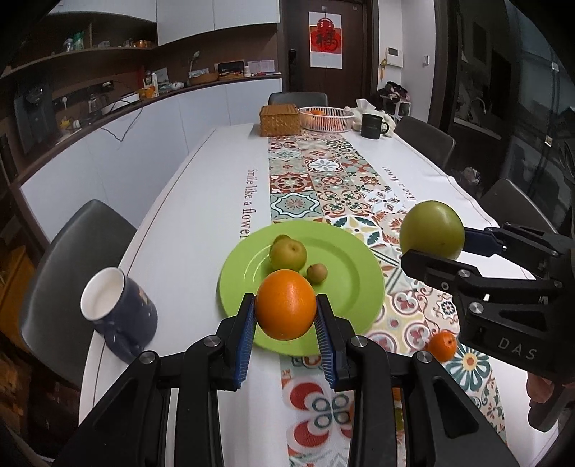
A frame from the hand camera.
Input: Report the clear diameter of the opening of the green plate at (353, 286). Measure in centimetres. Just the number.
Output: 20
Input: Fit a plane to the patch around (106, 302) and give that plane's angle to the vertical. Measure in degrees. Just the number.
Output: 79
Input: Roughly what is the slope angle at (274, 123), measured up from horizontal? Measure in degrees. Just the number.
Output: 90
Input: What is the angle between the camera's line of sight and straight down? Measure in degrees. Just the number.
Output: 48
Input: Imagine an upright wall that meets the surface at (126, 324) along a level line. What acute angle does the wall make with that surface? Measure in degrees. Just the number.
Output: 2
